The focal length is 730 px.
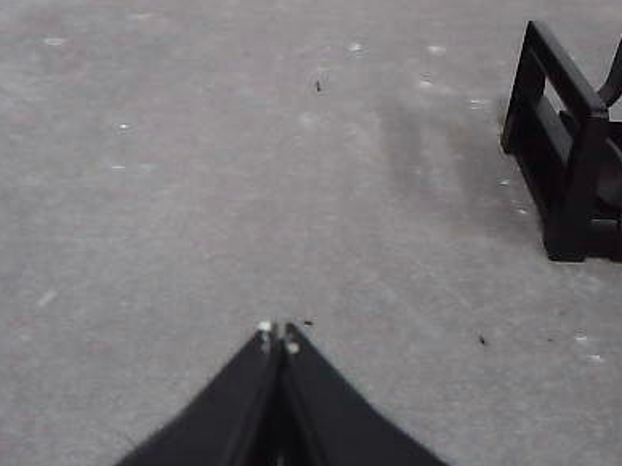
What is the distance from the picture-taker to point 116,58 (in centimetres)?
53.5

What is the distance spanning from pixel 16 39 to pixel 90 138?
0.601 feet

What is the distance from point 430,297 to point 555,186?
90 mm

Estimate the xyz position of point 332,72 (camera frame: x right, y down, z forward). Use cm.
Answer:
(1.6, -11.9, 53.5)

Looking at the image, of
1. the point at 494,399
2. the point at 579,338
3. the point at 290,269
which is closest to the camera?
the point at 494,399

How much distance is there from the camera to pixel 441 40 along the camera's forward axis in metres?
0.599

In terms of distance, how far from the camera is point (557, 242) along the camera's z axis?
35.6 centimetres

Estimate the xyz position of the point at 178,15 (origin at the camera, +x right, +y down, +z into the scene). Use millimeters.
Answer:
(-114, -189, 618)

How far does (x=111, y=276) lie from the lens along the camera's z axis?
33.0 centimetres

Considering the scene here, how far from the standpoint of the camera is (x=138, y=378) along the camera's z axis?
0.281 metres

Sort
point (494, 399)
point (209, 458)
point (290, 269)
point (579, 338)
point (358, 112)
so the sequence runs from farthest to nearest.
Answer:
1. point (358, 112)
2. point (290, 269)
3. point (579, 338)
4. point (494, 399)
5. point (209, 458)

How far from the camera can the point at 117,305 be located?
315mm

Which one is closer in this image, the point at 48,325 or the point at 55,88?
the point at 48,325

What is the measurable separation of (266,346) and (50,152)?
1.110 feet

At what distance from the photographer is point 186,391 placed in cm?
27.7

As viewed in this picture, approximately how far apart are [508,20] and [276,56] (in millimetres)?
229

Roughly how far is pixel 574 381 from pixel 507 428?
40mm

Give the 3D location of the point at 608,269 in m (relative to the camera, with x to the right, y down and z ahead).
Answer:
(0.141, 0.017, 0.357)

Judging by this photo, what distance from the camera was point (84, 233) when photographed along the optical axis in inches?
14.02

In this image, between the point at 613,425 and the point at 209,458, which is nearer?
the point at 209,458

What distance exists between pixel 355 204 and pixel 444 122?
121mm

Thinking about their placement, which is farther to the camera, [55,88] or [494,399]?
[55,88]

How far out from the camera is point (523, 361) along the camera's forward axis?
0.993ft
